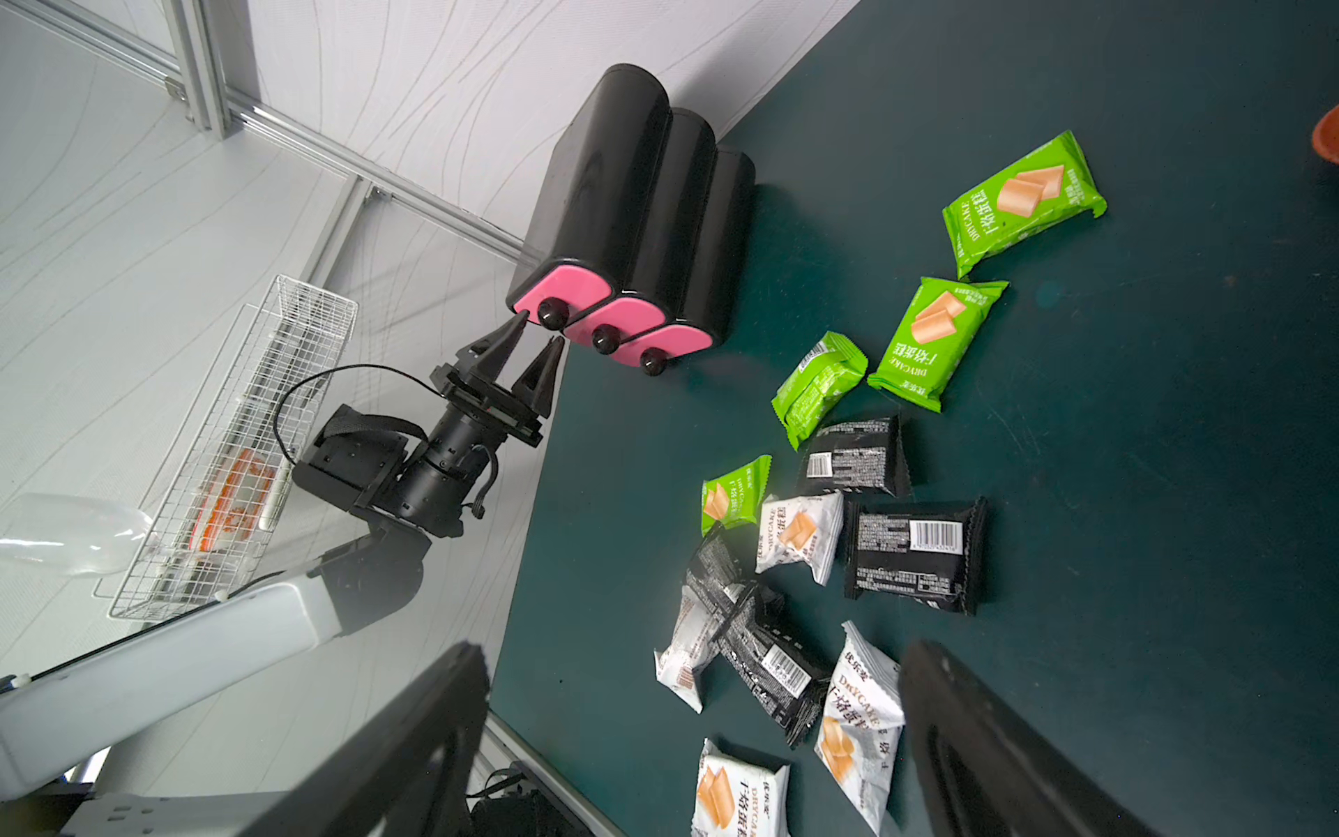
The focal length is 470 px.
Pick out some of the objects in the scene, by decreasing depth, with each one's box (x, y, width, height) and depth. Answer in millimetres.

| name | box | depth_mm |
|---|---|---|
| green snack packet | [702, 455, 69, 81] | 387 |
| white snack packet | [653, 585, 68, 129] | 358 |
| black snack packet | [686, 522, 69, 112] | 345 |
| green snack packet | [771, 331, 97, 119] | 331 |
| white snack packet | [756, 493, 87, 93] | 307 |
| white snack packet | [691, 739, 99, 98] | 304 |
| black snack packet | [796, 416, 114, 81] | 290 |
| black snack packet | [718, 584, 115, 164] | 287 |
| green snack packet | [868, 278, 140, 135] | 285 |
| green snack packet | [943, 131, 164, 147] | 257 |
| black snack packet | [843, 497, 144, 118] | 249 |
| white snack packet | [815, 621, 90, 213] | 247 |

